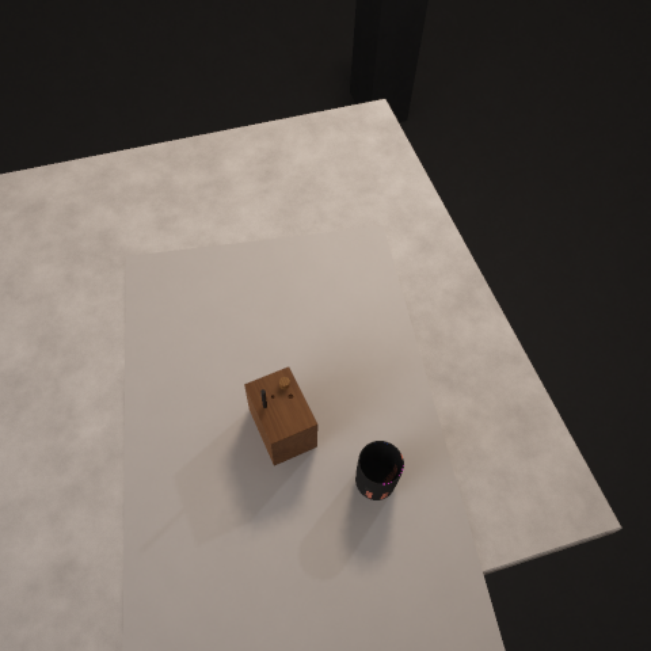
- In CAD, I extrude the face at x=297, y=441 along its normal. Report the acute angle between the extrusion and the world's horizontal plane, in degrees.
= 0
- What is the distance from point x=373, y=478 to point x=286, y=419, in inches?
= 5.6
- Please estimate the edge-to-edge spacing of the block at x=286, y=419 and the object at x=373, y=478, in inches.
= 2.3
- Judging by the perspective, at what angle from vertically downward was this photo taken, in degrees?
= 32
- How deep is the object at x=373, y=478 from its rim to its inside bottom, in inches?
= 2.6
